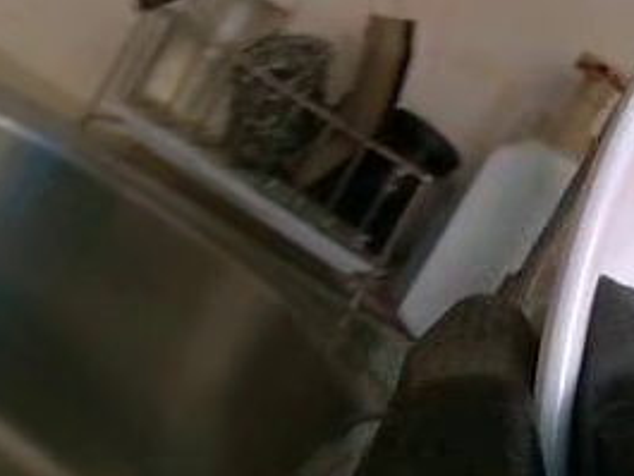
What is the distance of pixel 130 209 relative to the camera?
540 millimetres

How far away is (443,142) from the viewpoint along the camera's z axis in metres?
0.554

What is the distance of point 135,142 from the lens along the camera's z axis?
22.27 inches

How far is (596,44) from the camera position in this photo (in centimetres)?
55.1

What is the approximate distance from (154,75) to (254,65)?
0.071 m

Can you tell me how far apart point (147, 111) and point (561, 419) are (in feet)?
1.710

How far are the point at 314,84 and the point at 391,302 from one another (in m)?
0.129

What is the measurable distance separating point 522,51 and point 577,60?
0.052 m

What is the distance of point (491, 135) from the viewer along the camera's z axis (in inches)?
22.46

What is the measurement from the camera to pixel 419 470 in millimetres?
63

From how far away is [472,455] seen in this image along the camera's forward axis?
0.207ft

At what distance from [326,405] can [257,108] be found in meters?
0.197

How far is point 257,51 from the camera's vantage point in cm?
56.2

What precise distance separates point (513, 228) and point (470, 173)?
0.230ft

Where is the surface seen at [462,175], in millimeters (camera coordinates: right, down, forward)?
(87, -37, 569)

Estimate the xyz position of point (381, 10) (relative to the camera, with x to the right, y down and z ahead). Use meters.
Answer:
(0.040, -0.137, 0.586)

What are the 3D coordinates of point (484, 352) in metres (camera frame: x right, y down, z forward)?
(0.013, 0.009, 0.074)

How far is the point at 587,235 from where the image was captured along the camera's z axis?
0.076 meters
